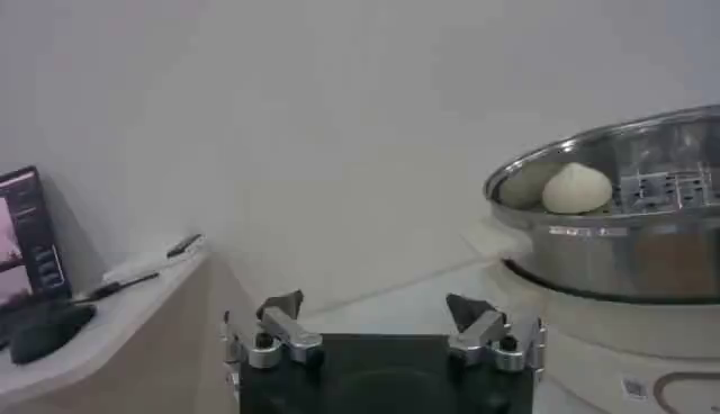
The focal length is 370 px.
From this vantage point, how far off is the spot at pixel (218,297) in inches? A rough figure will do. Judging by eye, the spot at pixel (218,297) is 30 in from the camera.
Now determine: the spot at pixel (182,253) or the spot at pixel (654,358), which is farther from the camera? Comparing the spot at pixel (654,358) and the spot at pixel (182,253), the more distant object is the spot at pixel (182,253).
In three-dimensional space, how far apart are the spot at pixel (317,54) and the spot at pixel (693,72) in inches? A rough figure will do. The estimated distance from the spot at pixel (693,72) to the spot at pixel (317,54) is 25 in.
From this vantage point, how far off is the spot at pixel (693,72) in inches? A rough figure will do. The camera sees the spot at pixel (693,72) at a depth of 24 in.
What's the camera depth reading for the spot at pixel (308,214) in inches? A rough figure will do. The camera sees the spot at pixel (308,214) at a depth of 28 in.
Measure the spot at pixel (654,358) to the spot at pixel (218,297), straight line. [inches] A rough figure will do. The real-world distance between the spot at pixel (654,358) and the spot at pixel (218,297) is approximately 27 in.
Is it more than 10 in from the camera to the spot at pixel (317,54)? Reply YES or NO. YES
